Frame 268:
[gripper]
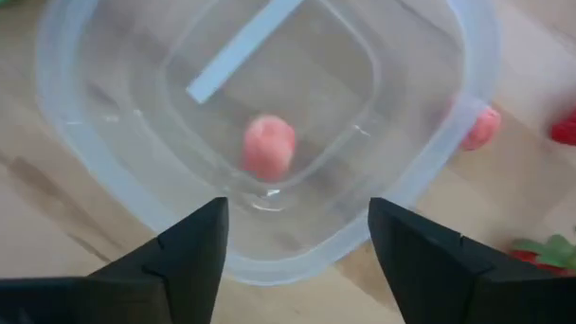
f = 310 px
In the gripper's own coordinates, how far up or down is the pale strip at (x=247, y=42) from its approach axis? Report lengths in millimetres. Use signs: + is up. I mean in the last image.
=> 56
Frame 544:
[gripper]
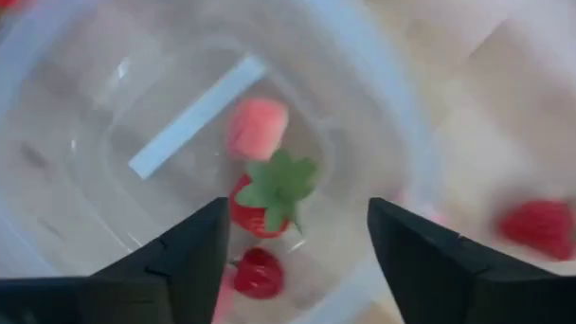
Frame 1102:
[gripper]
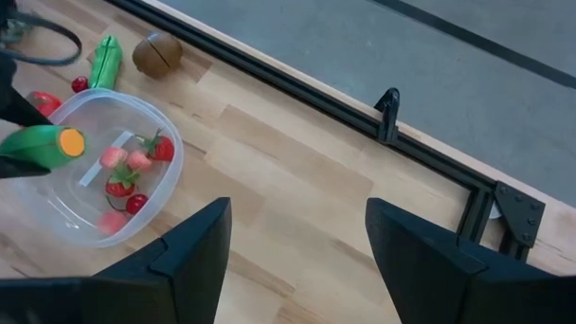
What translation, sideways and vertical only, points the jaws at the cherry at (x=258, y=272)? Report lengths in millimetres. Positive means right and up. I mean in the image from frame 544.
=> -21, -55
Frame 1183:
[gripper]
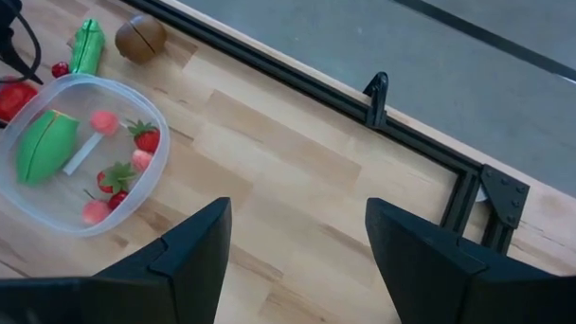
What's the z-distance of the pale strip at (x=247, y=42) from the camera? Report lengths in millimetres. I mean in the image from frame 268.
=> 167
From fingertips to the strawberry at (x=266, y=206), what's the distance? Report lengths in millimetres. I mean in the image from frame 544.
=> 44
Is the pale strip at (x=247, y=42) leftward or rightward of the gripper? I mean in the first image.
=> left
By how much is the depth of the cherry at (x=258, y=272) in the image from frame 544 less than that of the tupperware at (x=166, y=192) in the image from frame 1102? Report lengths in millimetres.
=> 185
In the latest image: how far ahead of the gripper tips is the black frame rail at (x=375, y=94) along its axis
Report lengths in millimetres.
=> 306
